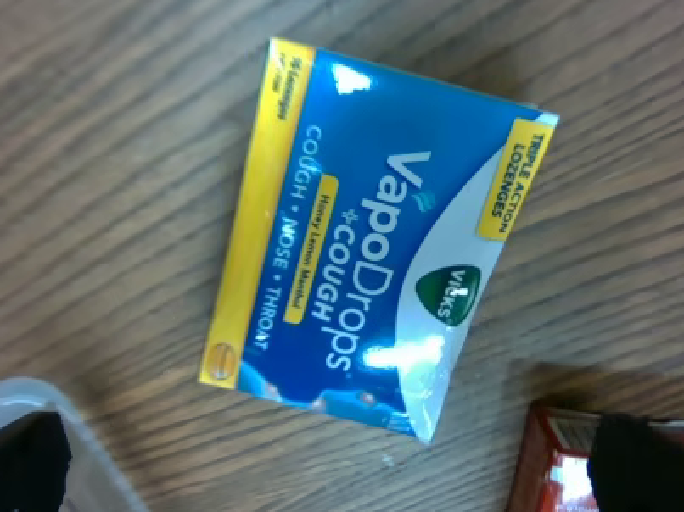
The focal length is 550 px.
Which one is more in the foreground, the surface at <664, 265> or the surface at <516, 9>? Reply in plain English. I'd say the surface at <516, 9>.
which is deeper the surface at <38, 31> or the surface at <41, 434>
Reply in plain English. The surface at <38, 31> is deeper.
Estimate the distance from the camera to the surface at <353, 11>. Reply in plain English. About 16.8 centimetres from the camera.
